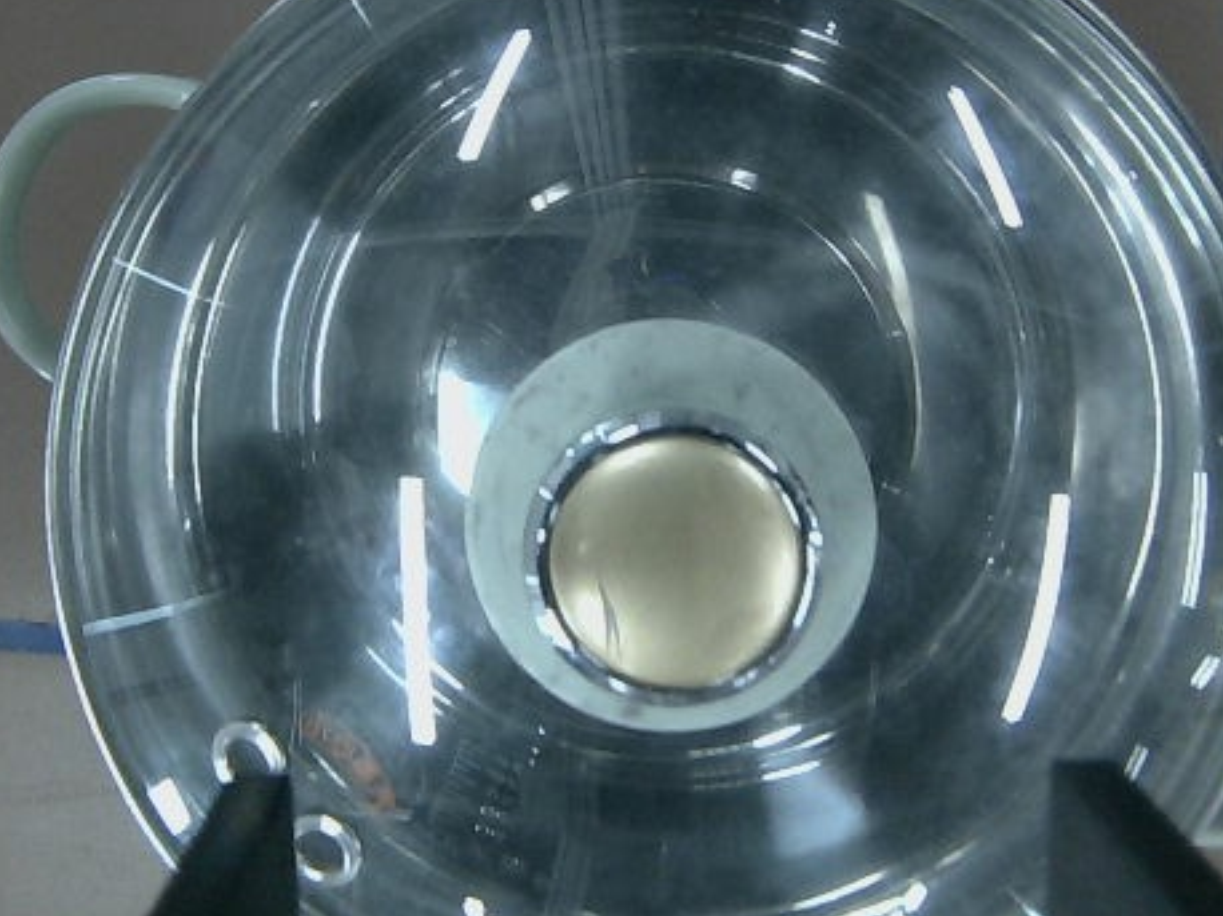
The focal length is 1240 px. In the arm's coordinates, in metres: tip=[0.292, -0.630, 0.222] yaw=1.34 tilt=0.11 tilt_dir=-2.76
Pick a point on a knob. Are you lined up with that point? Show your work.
Knob: pixel (671, 554)
Spot straight below the gripper: (662, 721)
Gap right in the image ≈ 0.002 m
Gap up in the image ≈ 0.026 m
Image right, in the arm's axes = (cos(yaw), sin(yaw)) = (cos(1.34), sin(1.34)) = (0.229, 0.973)
Image up, in the arm's axes = (-sin(yaw), cos(yaw)) = (-0.973, 0.229)
Move = gap right × image right + gap up × image up = 0.002 × (0.229, 0.973) + 0.026 × (-0.973, 0.229) = (-0.025, 0.008) m
New position = tip + move = (0.292, -0.630) + (-0.025, 0.008) = (0.267, -0.622) m
Distance to move = √((-0.025)² + 0.008²) = 0.026 m
Lined up (within 0.02 m)? 0.026 ≥ 0.02, so no
